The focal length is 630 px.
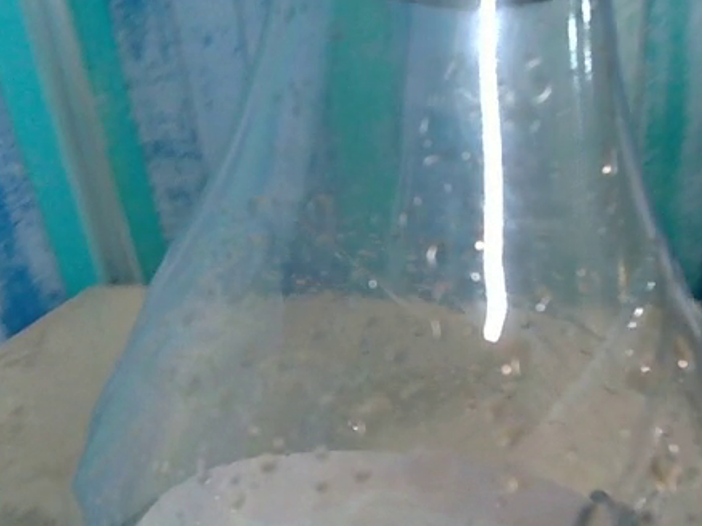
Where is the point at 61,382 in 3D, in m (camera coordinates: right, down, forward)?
(-0.267, 0.110, 0.578)

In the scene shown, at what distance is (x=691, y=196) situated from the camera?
626 mm

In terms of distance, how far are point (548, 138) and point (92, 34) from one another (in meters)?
0.602

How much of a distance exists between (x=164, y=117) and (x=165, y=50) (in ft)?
0.251

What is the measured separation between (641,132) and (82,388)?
586mm

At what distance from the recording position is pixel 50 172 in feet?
2.513

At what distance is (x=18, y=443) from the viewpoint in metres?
0.493

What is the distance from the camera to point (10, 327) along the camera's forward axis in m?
0.702

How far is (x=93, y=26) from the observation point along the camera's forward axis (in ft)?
2.473

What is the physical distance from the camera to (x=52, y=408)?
540mm

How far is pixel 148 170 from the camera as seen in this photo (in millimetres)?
804

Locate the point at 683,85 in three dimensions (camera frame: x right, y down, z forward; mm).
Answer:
(316, -168, 592)

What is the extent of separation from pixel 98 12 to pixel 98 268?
1.024ft

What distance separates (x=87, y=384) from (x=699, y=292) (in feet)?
2.064

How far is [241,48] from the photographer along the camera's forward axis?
708 mm

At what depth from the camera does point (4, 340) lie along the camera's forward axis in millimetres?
694

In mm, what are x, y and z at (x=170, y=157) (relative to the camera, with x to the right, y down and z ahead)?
(-220, -127, 787)
